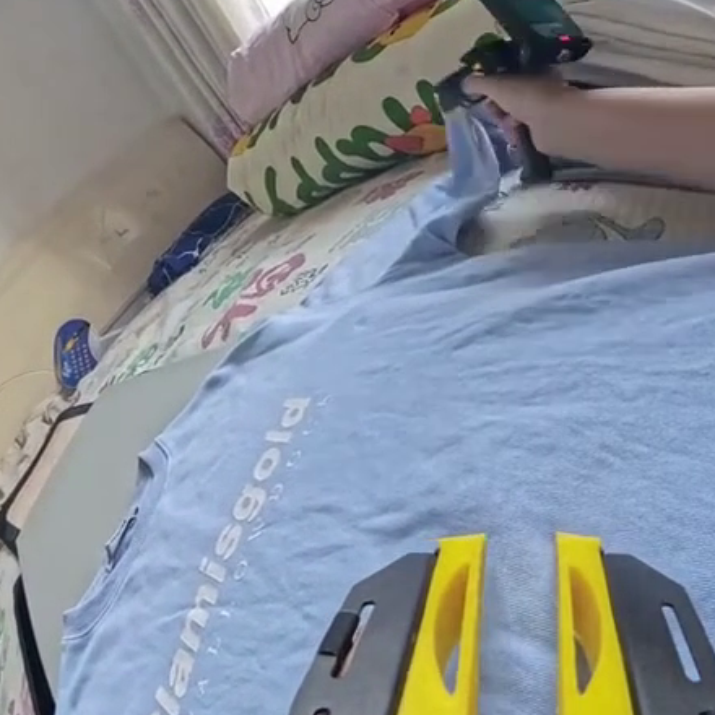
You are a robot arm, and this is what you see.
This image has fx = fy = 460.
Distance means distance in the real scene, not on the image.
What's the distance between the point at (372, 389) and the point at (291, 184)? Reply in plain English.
A string stretched from the point at (372, 389) to the point at (291, 184) would measure 98.3 centimetres.
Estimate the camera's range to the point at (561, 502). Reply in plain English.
Looking through the camera, the point at (561, 502) is about 17.7 centimetres away.
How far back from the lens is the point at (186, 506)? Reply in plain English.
From where the picture was taken, the point at (186, 506) is about 38.1 centimetres away.
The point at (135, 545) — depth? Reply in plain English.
The point at (135, 545) is at a depth of 40.3 centimetres.
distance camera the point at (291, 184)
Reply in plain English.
In this image, the depth of the point at (291, 184) is roughly 117.5 centimetres.
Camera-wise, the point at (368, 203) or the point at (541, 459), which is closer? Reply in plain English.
Comparing how far the point at (368, 203) and the point at (541, 459) are from the camera, the nearer is the point at (541, 459).
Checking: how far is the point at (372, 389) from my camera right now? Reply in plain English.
The depth of the point at (372, 389) is 32.5 centimetres.
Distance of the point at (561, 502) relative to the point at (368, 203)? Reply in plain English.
The point at (368, 203) and the point at (561, 502) are 75.2 centimetres apart.
